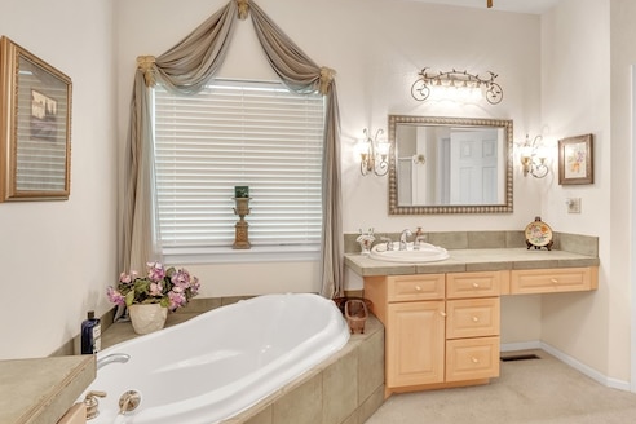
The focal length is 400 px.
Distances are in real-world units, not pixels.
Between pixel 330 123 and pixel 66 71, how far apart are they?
153 centimetres

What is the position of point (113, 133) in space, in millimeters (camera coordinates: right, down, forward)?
(-1283, -495, 2611)

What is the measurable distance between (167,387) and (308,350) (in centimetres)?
82

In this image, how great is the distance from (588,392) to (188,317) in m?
2.64

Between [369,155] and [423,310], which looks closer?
[423,310]

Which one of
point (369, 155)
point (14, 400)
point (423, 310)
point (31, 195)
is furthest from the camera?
point (369, 155)

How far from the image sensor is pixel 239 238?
286cm

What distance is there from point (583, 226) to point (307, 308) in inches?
80.0

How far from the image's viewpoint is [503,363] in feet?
9.77

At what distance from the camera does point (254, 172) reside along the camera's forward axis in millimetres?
2891

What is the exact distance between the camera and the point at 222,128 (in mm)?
2854

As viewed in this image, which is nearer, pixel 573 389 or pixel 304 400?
pixel 304 400

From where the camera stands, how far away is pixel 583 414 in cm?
227

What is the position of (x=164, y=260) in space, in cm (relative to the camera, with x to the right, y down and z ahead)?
(-102, 32, 278)

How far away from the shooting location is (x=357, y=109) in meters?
2.94

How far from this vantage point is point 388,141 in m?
2.97

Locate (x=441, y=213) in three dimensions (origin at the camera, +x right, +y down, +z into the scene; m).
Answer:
(0.96, 0.01, 3.07)

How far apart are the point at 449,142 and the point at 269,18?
1598 millimetres

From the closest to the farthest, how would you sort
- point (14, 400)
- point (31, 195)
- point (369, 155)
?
1. point (14, 400)
2. point (31, 195)
3. point (369, 155)

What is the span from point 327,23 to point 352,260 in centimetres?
170

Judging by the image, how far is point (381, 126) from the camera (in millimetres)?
2985

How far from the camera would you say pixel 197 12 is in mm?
2759

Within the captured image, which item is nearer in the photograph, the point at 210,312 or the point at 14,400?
the point at 14,400
